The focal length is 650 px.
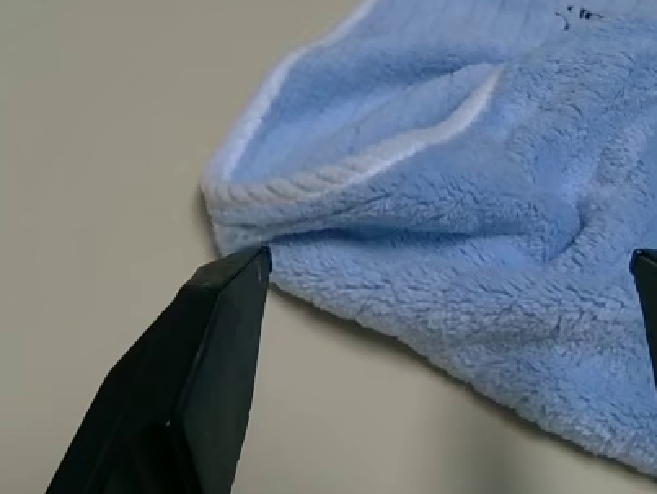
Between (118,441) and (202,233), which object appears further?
(202,233)

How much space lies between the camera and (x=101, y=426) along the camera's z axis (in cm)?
7.6

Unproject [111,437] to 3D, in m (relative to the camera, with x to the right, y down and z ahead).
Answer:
(-0.023, 0.021, 0.074)

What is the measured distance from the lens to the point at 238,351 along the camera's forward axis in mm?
103

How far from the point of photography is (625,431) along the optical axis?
171 mm

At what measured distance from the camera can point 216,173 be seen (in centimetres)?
21.0

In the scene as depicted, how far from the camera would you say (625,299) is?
180 mm

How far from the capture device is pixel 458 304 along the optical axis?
18.5 cm

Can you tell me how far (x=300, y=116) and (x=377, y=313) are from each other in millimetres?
80

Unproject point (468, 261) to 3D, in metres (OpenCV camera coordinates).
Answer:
(0.043, 0.005, 0.193)

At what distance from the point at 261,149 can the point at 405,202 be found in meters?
0.059

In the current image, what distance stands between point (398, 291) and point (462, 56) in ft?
0.356

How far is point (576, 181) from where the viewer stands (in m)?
0.211

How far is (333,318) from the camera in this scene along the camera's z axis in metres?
0.203

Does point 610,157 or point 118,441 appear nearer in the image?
point 118,441

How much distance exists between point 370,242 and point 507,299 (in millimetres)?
45

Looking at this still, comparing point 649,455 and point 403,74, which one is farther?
point 403,74
